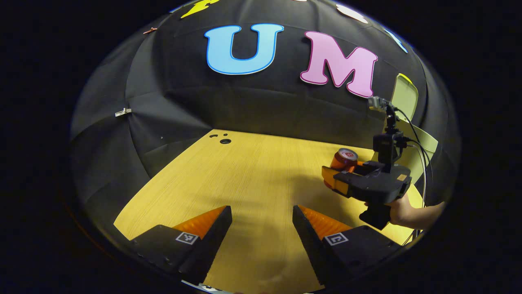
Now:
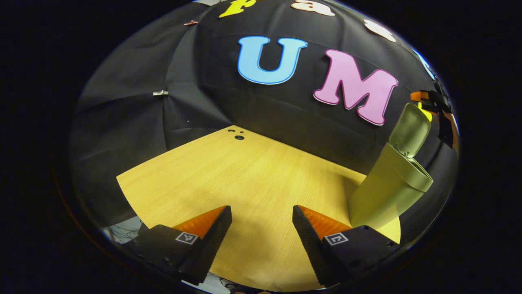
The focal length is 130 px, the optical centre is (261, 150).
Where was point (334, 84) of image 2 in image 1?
[319, 64]
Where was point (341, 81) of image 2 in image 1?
[325, 60]
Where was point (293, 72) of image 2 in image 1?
[273, 57]
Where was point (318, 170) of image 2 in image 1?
[323, 155]
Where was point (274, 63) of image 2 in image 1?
[250, 50]
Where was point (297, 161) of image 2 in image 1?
[298, 151]
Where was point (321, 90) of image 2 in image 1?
[308, 72]
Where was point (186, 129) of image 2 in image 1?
[163, 146]
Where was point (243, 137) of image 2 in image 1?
[229, 140]
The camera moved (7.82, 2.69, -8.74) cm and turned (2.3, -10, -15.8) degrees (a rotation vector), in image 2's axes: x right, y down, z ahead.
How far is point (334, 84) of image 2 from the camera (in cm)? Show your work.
Match in image 1: (319, 64)
Lens distortion: too large to triangulate
Depth ≈ 41.9 cm
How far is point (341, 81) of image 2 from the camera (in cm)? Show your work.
Match in image 1: (325, 60)
Lens distortion: too large to triangulate
Depth ≈ 39.6 cm
